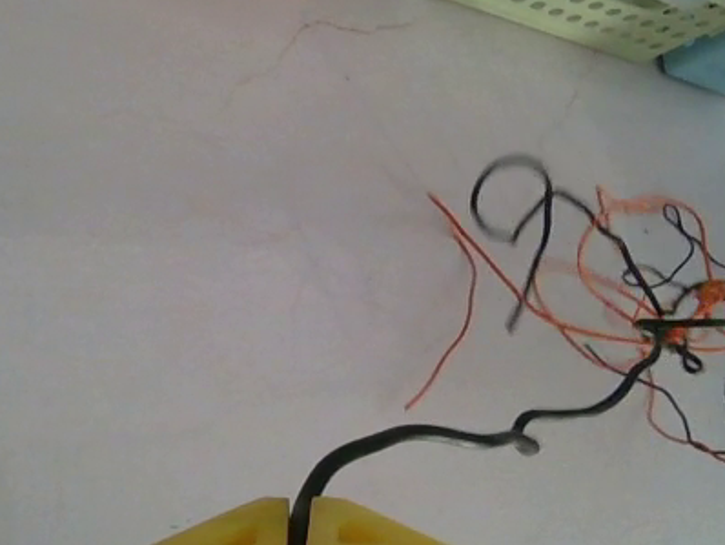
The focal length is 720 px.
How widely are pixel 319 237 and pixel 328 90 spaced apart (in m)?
0.076

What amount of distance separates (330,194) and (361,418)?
103mm

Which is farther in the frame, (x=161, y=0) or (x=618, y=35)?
(x=618, y=35)

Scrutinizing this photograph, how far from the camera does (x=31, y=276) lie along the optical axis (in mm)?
253

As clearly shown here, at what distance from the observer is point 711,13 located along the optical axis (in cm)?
42.1

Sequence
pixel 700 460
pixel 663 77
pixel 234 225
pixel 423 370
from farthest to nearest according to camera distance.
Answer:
1. pixel 663 77
2. pixel 700 460
3. pixel 423 370
4. pixel 234 225

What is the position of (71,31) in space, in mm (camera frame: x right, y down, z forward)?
(-119, -99, 282)

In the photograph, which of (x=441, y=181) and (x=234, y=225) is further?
(x=441, y=181)

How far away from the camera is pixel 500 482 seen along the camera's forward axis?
0.353m

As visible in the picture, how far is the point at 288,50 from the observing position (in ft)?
1.118

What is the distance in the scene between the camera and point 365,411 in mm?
320

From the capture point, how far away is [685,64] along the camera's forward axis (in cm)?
48.9

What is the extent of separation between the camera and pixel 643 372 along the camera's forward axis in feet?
1.409

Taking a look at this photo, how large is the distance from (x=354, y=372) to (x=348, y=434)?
1.07 inches

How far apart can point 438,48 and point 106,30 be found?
0.600 feet

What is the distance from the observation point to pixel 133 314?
10.70 inches

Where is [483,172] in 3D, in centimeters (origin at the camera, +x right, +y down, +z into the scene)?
(6.4, -5.4, 39.4)
